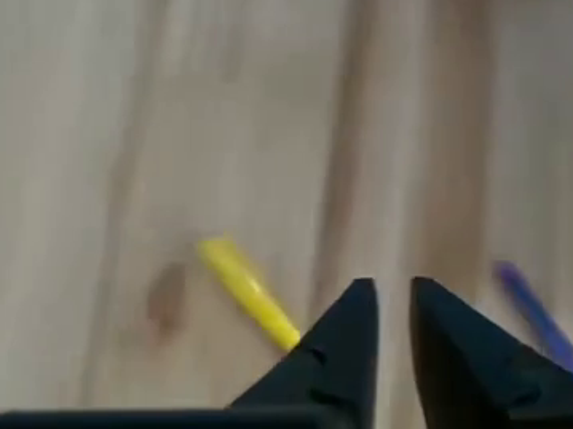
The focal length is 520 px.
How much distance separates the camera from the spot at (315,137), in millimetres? The spot at (315,137) sits about 259 mm away.
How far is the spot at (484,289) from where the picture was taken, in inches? About 10.0 in from the camera.
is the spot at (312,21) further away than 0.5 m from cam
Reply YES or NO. NO
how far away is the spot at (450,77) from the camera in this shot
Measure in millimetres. Around 271 mm.
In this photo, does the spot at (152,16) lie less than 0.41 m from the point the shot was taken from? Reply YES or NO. YES
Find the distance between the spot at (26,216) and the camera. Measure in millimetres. Close to 242 mm.
